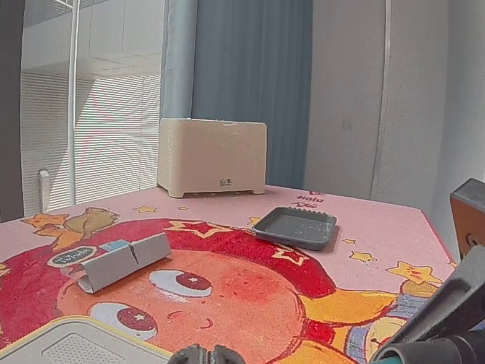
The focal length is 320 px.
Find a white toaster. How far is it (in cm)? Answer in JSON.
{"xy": [202, 155], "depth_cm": 64.9}
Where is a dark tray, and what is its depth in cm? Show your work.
Pixel: (297, 228)
Endpoints: (260, 220), (332, 234)
Size in the image = √((332 − 260)² + (234 − 220)²) = 73 px
Real size ≈ 11.3 cm
Distance from the camera = focal length × real size / size in the image = 320 × 11.3 / 73 = 49.5 cm
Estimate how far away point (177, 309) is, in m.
0.262
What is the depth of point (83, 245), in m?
0.377
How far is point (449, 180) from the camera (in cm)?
180.4
